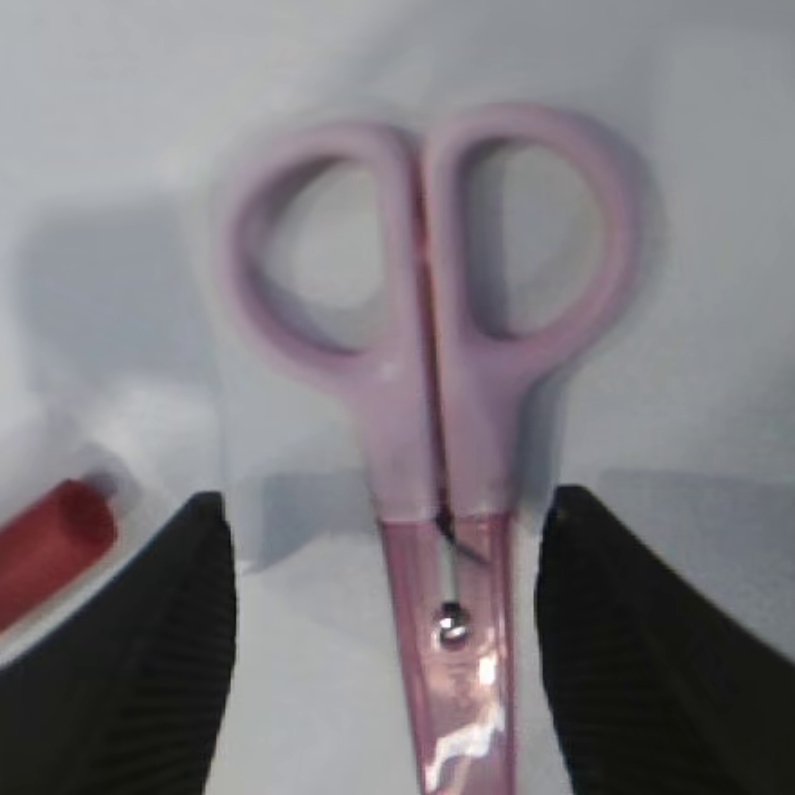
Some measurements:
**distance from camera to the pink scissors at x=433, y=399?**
4.7 inches.

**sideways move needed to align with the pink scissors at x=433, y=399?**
Right by 0.3 inches.

